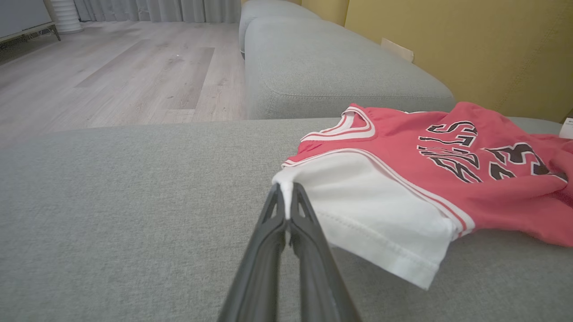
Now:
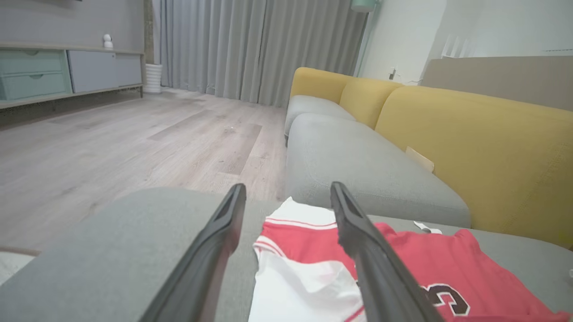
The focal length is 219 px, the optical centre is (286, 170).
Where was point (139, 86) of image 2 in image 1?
[52, 26]
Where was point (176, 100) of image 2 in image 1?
[103, 36]
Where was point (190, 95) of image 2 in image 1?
[120, 26]
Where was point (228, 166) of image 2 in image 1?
[179, 101]
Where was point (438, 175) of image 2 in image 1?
[418, 64]
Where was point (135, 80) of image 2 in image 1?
[43, 18]
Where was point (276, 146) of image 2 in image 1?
[234, 69]
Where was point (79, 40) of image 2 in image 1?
out of view
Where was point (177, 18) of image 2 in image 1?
out of view
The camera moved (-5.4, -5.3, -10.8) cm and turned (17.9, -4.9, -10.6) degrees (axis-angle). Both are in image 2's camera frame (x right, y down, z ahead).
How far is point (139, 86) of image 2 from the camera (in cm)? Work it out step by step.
Same point in image 1: (52, 26)
Lens distortion: too large to triangulate
Estimated depth ≈ 253.5 cm
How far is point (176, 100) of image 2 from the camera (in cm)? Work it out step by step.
Same point in image 1: (103, 36)
Lens distortion: too large to triangulate
Estimated depth ≈ 274.4 cm
